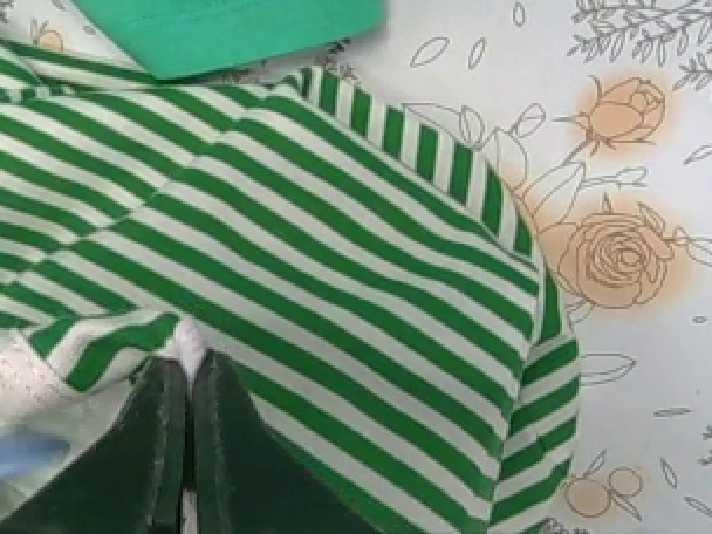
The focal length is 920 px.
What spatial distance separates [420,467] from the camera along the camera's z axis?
224mm

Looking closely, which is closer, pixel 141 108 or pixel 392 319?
pixel 392 319

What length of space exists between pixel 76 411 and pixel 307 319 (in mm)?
73

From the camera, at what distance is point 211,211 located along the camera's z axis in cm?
23.9

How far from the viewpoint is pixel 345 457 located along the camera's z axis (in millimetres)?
221

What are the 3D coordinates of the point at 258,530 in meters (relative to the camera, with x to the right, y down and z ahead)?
(-0.008, 0.022, 0.077)

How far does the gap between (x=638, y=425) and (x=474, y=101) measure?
10.0 cm

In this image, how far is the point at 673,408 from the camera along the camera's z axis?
0.866 ft

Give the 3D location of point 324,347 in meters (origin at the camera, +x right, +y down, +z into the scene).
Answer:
(-0.008, 0.020, 0.230)

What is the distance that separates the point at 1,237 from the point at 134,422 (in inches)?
6.27

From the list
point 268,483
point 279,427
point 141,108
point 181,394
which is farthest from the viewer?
point 141,108

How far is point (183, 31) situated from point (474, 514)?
6.29 inches

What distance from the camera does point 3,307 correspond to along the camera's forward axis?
0.773 feet

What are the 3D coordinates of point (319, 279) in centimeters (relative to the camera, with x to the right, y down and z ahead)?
(-1.0, 0.3, 23.6)

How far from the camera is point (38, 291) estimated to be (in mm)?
235

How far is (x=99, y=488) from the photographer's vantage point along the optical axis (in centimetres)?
8.6

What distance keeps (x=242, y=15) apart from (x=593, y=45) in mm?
98

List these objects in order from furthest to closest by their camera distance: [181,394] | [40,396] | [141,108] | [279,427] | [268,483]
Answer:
[141,108], [279,427], [40,396], [181,394], [268,483]

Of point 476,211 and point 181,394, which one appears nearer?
point 181,394

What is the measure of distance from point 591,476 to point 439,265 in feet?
0.257

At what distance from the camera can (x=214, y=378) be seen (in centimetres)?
12.4

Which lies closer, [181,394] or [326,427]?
[181,394]

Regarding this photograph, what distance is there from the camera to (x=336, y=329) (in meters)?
0.232
